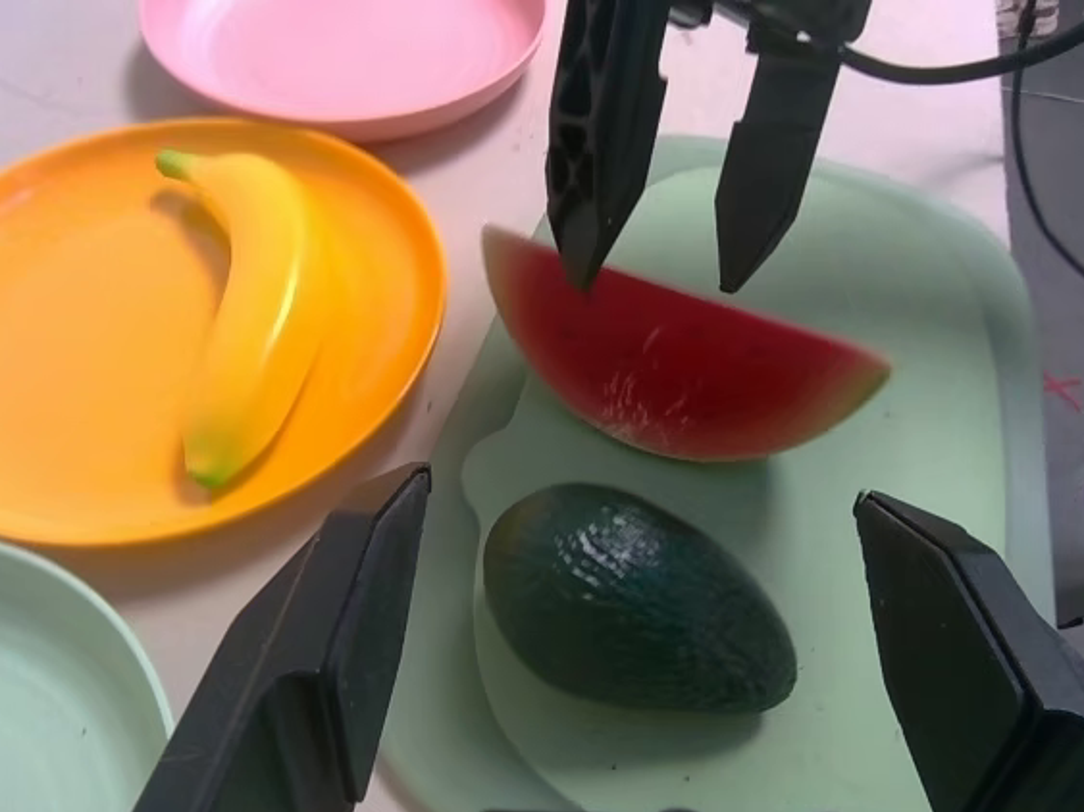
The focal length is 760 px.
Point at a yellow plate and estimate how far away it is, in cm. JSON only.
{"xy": [95, 264], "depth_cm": 31.0}
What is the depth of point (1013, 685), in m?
0.081
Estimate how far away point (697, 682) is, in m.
0.201
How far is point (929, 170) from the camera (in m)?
0.389
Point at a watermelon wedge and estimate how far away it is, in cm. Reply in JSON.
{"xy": [686, 376], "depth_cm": 21.4}
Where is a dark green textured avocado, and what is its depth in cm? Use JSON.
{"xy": [617, 601], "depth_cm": 18.9}
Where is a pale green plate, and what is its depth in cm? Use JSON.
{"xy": [882, 268], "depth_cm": 34.1}
